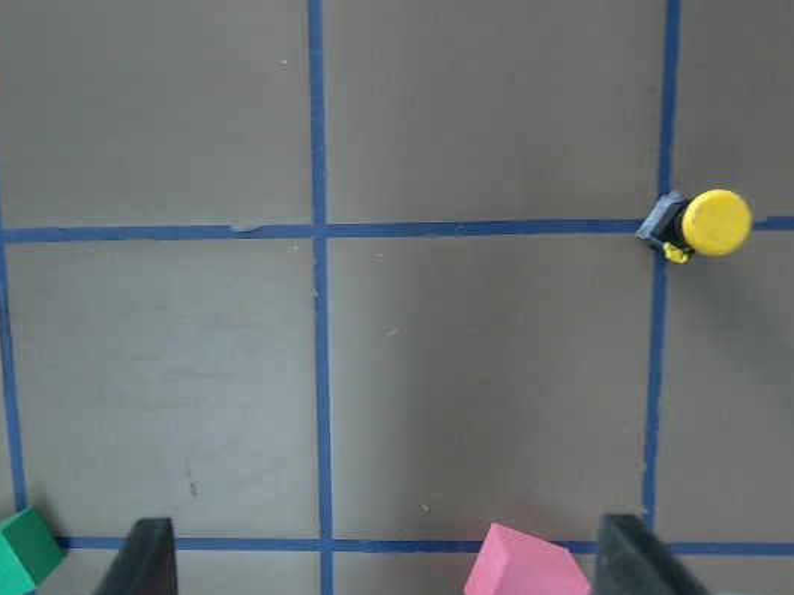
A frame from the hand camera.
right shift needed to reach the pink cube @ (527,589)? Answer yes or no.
Yes
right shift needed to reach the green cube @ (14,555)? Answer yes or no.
No
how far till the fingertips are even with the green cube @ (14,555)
314 millimetres in the pointing direction.
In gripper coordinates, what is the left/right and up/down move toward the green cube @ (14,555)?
The gripper should go 251 millimetres to the left and 173 millimetres down.
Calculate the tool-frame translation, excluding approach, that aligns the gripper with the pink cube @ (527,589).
The sideways and vertical offset from the gripper's axis to the pink cube @ (527,589) is 111 millimetres to the right and 178 millimetres down.
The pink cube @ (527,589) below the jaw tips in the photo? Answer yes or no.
Yes.
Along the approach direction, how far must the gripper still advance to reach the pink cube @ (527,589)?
That'd be 284 millimetres.
